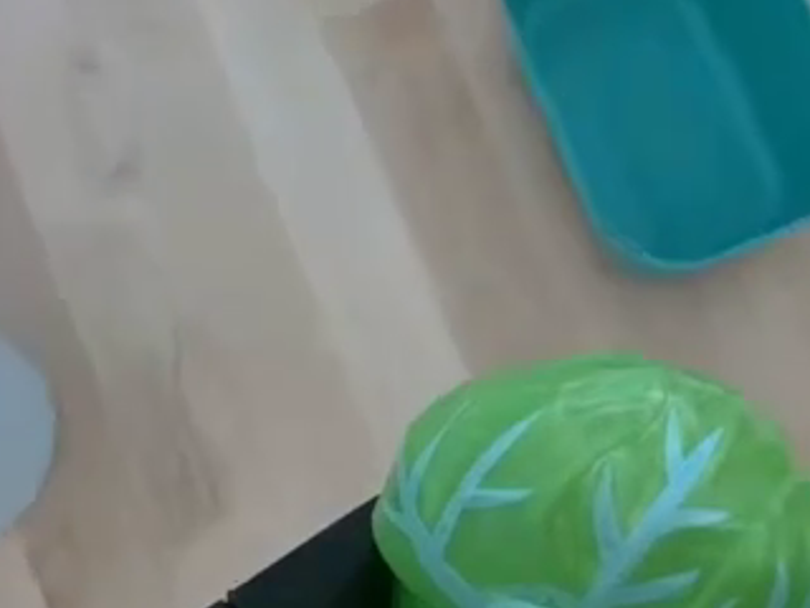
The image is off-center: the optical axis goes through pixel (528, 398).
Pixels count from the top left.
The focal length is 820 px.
Describe the green round produce's position with the gripper's fingertips as the reference point: three values x, y, z in cm, camera axes x right, y down, z forward. [-0.3, -0.7, -3.2]
